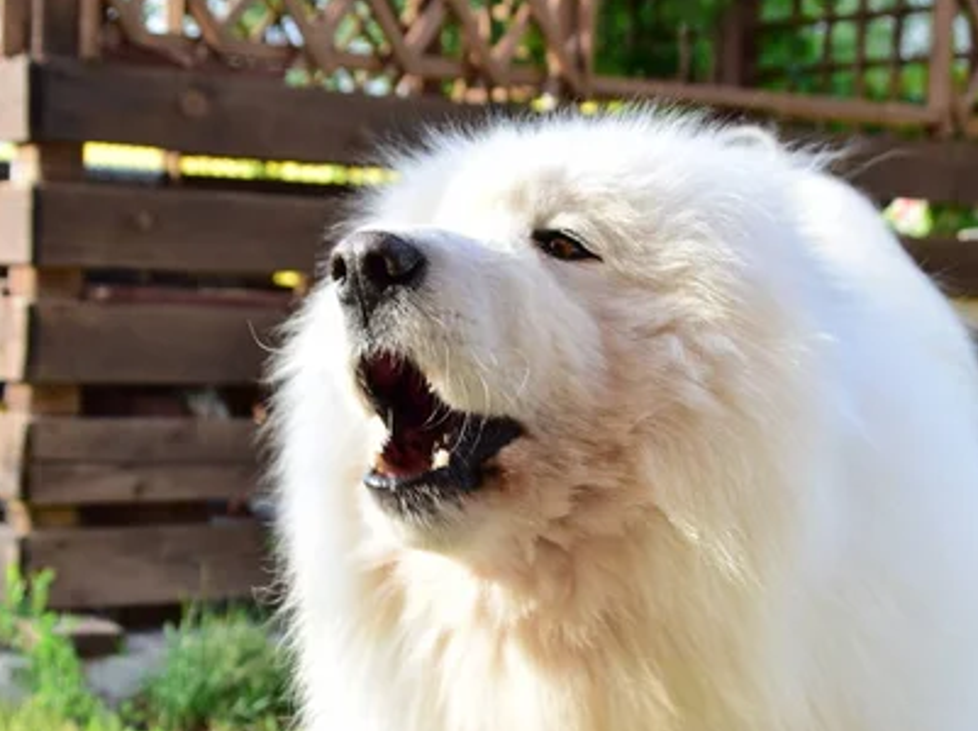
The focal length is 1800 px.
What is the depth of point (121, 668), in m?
4.91
